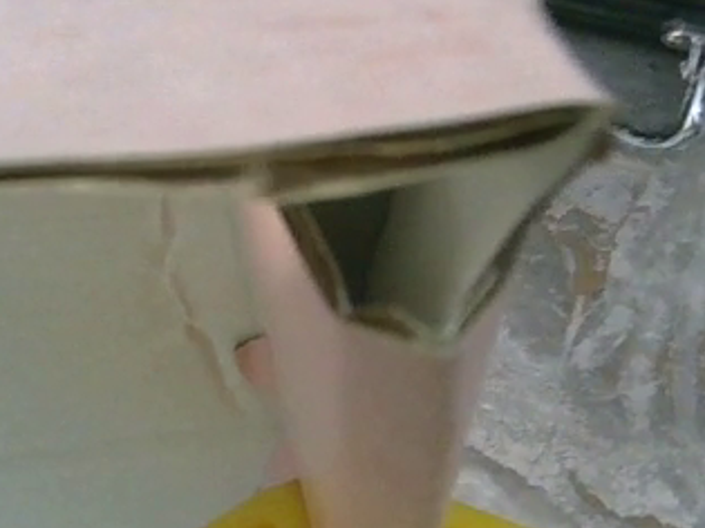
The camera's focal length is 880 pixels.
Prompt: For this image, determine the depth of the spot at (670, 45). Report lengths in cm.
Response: Looks like 28.1 cm.

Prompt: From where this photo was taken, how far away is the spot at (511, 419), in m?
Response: 0.286 m.

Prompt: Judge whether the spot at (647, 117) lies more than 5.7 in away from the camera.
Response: Yes

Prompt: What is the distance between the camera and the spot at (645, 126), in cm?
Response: The camera is 30.0 cm from the spot at (645, 126).

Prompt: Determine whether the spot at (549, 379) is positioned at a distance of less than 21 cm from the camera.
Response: No

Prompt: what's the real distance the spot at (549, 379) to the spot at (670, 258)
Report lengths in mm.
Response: Close to 58 mm.

